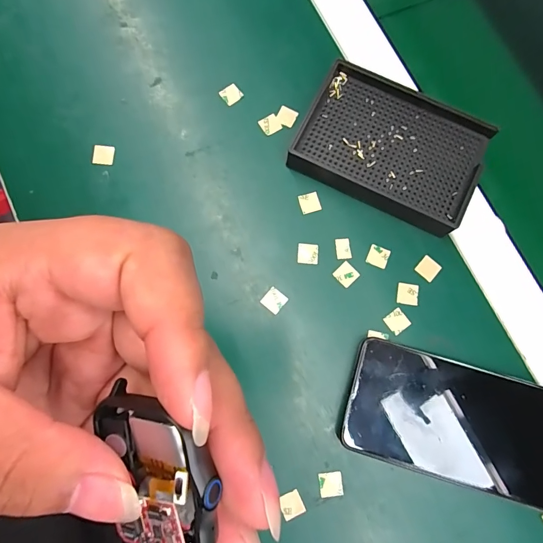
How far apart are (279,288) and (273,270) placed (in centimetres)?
1.4

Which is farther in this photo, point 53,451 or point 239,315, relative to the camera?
point 239,315

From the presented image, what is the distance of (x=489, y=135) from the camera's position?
0.282 meters

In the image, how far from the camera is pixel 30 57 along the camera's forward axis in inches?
12.13

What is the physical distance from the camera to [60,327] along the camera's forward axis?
0.102 m

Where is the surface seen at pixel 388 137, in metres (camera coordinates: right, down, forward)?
(0.091, -0.104, 0.283)

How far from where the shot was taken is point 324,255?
280 mm

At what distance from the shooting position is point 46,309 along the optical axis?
0.309 ft

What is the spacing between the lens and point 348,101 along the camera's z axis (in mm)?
288

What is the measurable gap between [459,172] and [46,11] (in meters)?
0.372

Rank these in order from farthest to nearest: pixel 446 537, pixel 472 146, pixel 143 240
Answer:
pixel 472 146
pixel 446 537
pixel 143 240

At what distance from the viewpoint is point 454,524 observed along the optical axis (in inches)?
9.66

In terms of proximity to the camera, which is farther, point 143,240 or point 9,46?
point 9,46

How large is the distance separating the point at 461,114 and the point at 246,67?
0.179 metres

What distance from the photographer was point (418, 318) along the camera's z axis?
0.271 m

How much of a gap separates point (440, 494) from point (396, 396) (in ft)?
0.234

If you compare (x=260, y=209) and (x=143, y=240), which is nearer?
(x=143, y=240)

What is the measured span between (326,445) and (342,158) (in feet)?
0.698

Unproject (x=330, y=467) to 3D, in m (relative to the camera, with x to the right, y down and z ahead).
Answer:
(0.041, 0.137, 0.253)

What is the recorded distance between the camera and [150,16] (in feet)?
1.042

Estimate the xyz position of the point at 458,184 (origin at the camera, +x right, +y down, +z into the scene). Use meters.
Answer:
(0.143, -0.067, 0.277)

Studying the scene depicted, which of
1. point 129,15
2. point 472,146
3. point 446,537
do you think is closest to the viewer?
point 446,537

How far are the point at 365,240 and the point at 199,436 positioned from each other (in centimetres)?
22.6
